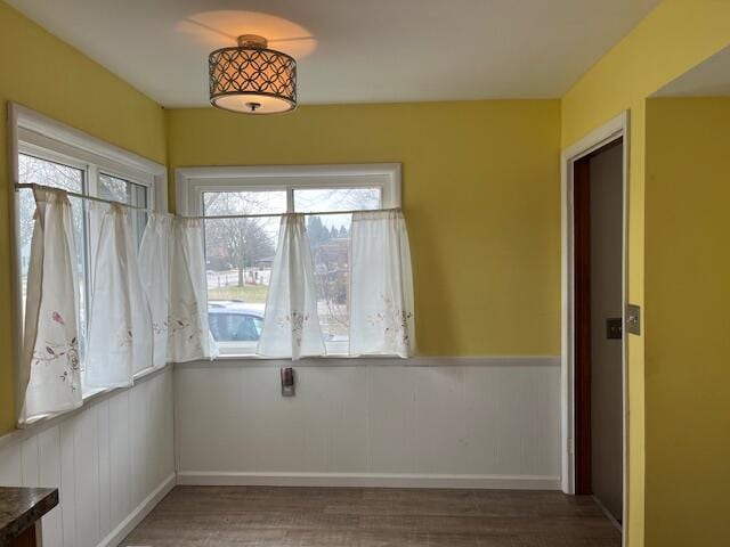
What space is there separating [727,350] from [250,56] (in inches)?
85.0

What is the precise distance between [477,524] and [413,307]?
4.02 feet

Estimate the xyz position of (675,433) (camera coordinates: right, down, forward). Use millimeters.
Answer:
(1214, 626, 2000)

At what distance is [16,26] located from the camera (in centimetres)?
191

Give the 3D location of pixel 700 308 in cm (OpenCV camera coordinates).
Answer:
(130, 13, 198)

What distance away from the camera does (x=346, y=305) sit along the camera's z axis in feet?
10.5

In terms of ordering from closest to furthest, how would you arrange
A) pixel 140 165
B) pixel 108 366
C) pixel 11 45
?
pixel 11 45
pixel 108 366
pixel 140 165

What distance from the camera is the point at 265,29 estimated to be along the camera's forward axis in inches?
80.7

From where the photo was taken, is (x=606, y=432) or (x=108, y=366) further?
(x=606, y=432)

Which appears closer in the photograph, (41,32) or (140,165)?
(41,32)

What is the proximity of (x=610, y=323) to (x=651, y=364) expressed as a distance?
1051mm

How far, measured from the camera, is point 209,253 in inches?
128

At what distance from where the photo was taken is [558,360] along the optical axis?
3.08 m

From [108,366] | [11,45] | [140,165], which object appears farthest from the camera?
[140,165]

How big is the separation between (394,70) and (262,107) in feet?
2.55

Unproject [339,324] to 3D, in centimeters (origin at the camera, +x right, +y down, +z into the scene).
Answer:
(-16, 32, 319)

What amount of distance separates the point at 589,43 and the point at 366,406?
2.27m

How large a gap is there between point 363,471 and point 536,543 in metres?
1.07

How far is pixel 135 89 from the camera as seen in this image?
279 cm

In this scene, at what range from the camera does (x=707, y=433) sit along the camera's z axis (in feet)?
6.53

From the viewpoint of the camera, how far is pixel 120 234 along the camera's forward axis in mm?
2449

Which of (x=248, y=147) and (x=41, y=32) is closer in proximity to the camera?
(x=41, y=32)

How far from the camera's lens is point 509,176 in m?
3.07
